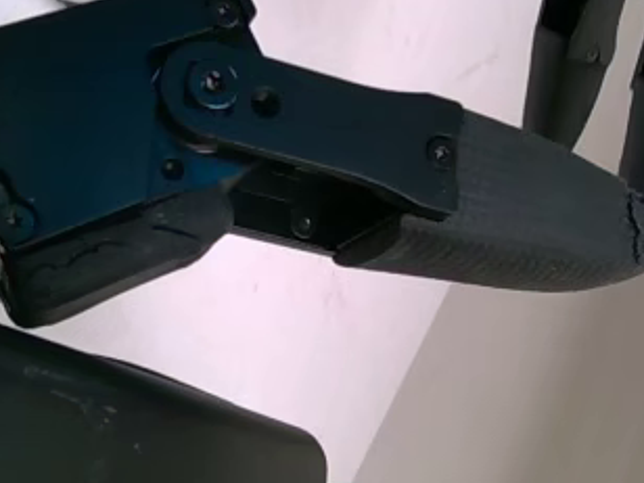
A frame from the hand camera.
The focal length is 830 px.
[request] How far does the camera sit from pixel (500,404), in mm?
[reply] Pixel (500,404) sits about 1044 millimeters away.
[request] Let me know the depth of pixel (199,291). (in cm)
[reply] Somewhere near 41.6 centimeters.
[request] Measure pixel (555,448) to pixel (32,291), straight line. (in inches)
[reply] Approximately 40.3 inches.
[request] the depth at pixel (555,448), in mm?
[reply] 1024 millimeters, roughly.
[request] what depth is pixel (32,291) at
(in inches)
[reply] The depth is 3.2 inches.
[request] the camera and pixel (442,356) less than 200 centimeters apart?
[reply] yep
